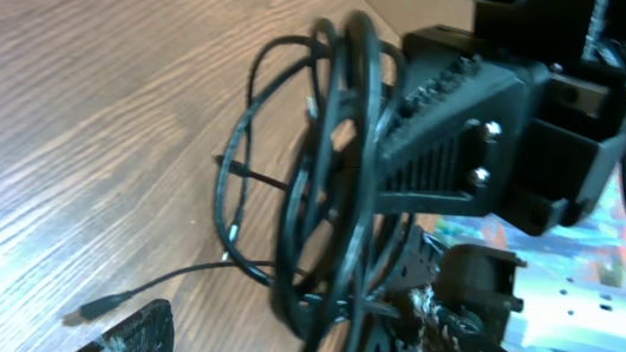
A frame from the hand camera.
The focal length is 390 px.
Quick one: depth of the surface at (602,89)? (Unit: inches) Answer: Around 5.4 inches.
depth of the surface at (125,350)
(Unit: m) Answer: Around 0.068 meters.
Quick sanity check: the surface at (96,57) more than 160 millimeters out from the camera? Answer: Yep.
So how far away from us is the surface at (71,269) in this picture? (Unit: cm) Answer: Around 30.5 centimeters.
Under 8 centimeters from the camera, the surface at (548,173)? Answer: Nope.
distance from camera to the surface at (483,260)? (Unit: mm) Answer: Around 359 millimeters.
